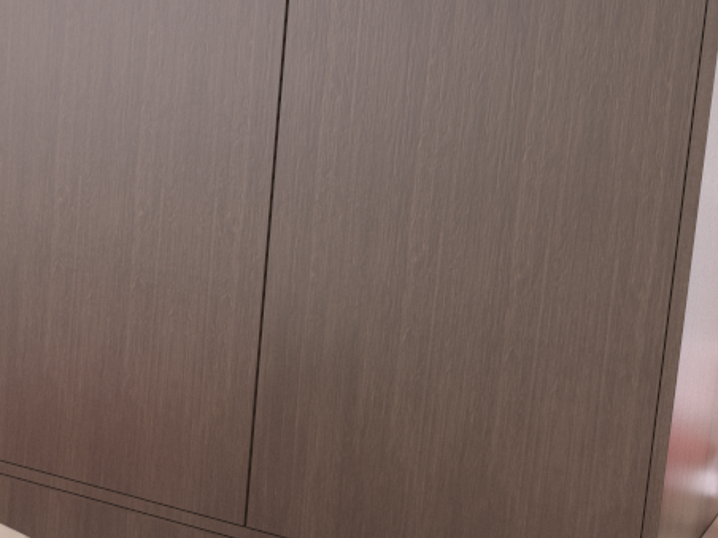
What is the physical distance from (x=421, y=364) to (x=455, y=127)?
382mm

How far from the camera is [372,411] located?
7.57ft

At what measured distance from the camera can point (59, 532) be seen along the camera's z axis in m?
2.63

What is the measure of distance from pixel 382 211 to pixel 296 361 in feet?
0.99

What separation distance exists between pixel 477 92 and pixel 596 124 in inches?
7.7

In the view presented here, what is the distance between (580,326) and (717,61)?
1.45ft

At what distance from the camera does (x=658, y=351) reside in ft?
6.83

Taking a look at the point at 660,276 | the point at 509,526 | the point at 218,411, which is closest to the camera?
the point at 660,276

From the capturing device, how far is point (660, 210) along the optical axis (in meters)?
2.06

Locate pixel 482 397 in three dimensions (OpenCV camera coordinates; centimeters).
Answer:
(19, 20, 222)

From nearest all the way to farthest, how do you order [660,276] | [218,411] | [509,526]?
1. [660,276]
2. [509,526]
3. [218,411]

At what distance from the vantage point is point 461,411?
2.24 metres

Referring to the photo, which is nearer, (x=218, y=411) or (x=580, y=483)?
(x=580, y=483)

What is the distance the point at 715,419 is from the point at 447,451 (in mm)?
494

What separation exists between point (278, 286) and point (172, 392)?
29cm

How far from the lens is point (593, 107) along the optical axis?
208 centimetres

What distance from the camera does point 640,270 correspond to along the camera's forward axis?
6.82ft

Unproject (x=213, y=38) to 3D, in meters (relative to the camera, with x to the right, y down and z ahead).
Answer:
(-0.24, -0.39, 2.35)

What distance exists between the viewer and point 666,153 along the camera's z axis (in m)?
2.04

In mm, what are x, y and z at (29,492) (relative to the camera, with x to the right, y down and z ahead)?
(-614, 417, 2646)

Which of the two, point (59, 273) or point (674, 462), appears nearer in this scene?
point (674, 462)

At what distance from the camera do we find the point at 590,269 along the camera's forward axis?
2.11m

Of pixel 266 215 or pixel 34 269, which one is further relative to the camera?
pixel 34 269
